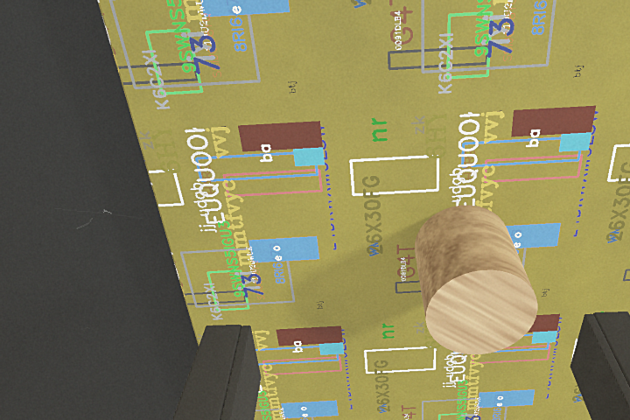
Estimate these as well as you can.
<question>how far sideways is the cylinder from the tool tip</question>
<answer>right 2.5 cm</answer>
<question>side-to-side offset of the surface at (589, 115) from fingertips</question>
<answer>right 6.8 cm</answer>
<question>With a tolerance of 5 cm, is the gripper pointed at the surface at (409, 353)?</question>
<answer>no</answer>
<question>What is the current distance between the fingertips and the box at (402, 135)?</question>
<answer>9.8 cm</answer>
<question>Distance the end effector must still advance to come level with the cylinder?</question>
<answer>5.6 cm</answer>
